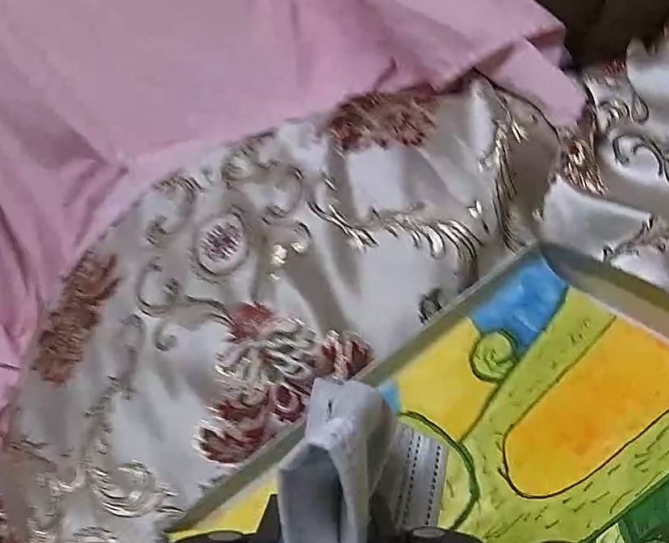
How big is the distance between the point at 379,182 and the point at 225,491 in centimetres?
26.5

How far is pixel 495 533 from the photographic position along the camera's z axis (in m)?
0.271

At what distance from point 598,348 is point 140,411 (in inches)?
13.89

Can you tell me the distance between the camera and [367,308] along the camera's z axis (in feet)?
1.426

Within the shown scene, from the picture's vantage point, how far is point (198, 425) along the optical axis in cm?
45.0

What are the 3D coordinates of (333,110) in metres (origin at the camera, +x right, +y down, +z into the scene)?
(0.000, -0.153, 0.558)

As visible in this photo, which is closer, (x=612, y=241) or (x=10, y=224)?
(x=612, y=241)

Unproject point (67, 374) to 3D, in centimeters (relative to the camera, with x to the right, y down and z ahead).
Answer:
(-25.8, 9.3, 53.3)

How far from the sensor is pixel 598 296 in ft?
1.168

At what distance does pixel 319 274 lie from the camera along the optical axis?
454 mm

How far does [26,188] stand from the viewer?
90.4cm

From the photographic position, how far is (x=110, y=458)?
1.486 feet

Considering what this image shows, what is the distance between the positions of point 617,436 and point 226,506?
0.923ft

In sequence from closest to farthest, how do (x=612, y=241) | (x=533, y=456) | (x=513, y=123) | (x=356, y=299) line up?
(x=533, y=456) → (x=612, y=241) → (x=356, y=299) → (x=513, y=123)

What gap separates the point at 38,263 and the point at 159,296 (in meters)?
0.497

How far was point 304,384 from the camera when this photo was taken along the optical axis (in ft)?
1.449

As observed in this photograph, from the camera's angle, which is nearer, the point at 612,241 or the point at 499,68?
the point at 612,241

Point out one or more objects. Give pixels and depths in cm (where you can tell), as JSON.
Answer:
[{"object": "bedcover", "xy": [237, 256], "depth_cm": 50.6}, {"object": "folded light blue face mask", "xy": [338, 466]}]
